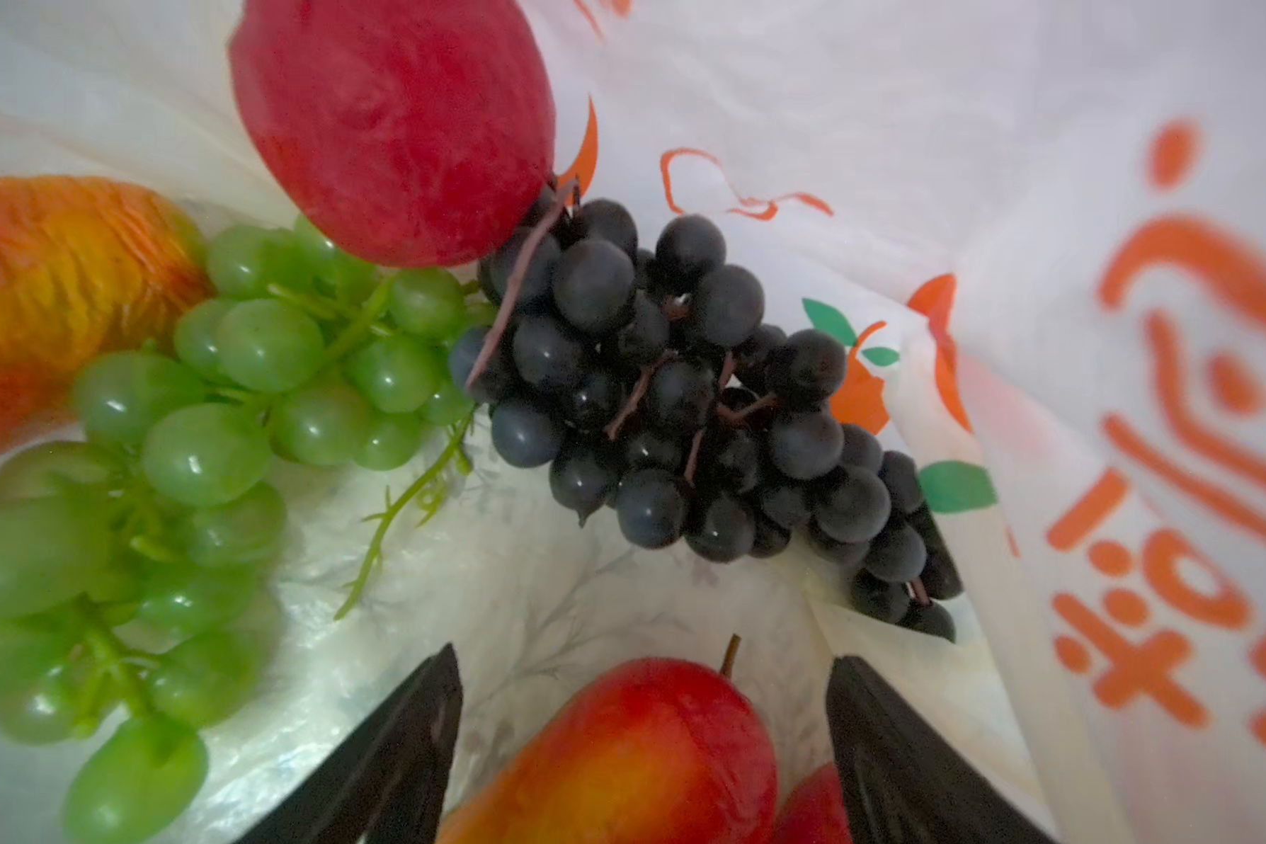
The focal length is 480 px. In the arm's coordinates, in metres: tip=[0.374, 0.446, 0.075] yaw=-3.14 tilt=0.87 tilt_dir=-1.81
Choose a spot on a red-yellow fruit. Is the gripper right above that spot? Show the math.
Red-yellow fruit: at (620, 757)
Where the gripper would land: (630, 678)
Offset right in the image ≈ -0.003 m
Offset up in the image ≈ -0.013 m
Image right, in the arm's axes = (cos(yaw), sin(yaw)) = (cos(-3.14), sin(-3.14)) = (-1.000, -0.002)
Image up, in the arm's axes = (-sin(yaw), cos(yaw)) = (0.002, -1.000)
Move = offset right * image right + offset up * image up = -0.003 * (-1.000, -0.002) + (-0.013) * (0.002, -1.000) = (0.003, 0.013) m
New position = tip + move = (0.374, 0.446) + (0.003, 0.013) = (0.377, 0.459) m
Distance to move = sqrt(0.003^2 + 0.013^2) = 0.013 m
Lined up (within 0.02 m)? 0.013 < 0.02, so yes
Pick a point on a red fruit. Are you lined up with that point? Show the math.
Red fruit: at (391, 125)
Where the gripper would land: (630, 678)
Offset right in the image ≈ -0.056 m
Offset up in the image ≈ 0.084 m
Image right, in the arm's axes = (cos(yaw), sin(yaw)) = (cos(-3.14), sin(-3.14)) = (-1.000, -0.002)
Image up, in the arm's axes = (-sin(yaw), cos(yaw)) = (0.002, -1.000)
Move = offset right * image right + offset up * image up = -0.056 * (-1.000, -0.002) + 0.084 * (0.002, -1.000) = (0.056, -0.084) m
New position = tip + move = (0.374, 0.446) + (0.056, -0.084) = (0.430, 0.362) m
Distance to move = sqrt(0.056^2 + (-0.084)^2) = 0.101 m
Lined up (within 0.02 m)? 0.101 >= 0.02, so no
